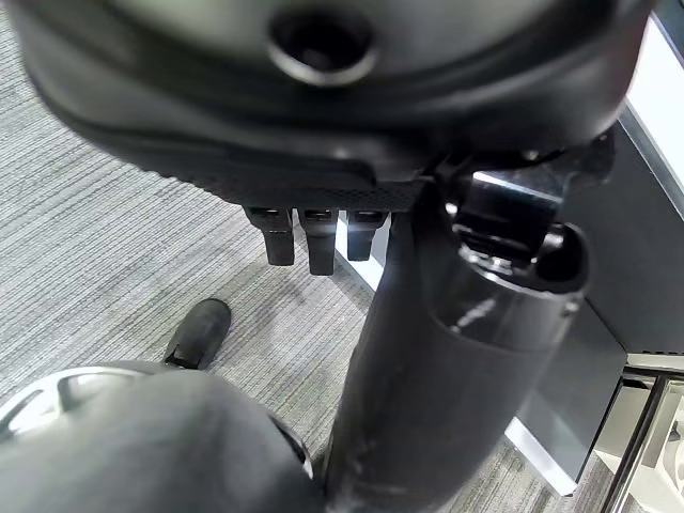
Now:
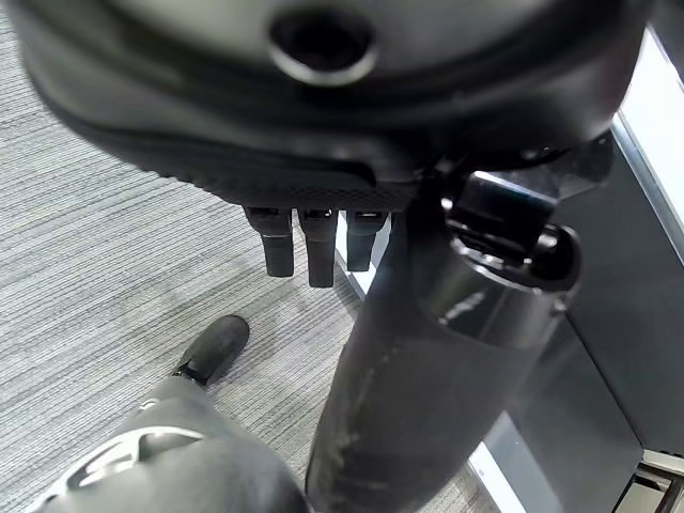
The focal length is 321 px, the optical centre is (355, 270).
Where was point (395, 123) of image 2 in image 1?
on the gripper
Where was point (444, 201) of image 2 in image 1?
on the gripper
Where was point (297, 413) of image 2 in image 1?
[296, 381]
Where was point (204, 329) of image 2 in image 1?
[184, 317]
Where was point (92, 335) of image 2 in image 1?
[68, 343]
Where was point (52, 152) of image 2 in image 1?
out of view
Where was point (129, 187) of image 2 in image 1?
[70, 184]
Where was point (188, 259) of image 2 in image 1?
[151, 249]
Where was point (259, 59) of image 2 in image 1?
on the gripper
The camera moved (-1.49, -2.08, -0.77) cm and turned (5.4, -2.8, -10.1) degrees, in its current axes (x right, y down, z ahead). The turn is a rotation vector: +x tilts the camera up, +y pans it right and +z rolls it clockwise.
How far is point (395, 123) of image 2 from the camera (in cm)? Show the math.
Match in image 1: it moves with the camera, so can't triangulate
Estimated depth ~ 5.3 cm
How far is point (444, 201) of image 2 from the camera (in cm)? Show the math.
Match in image 1: it moves with the camera, so can't triangulate
Estimated depth ~ 6.4 cm
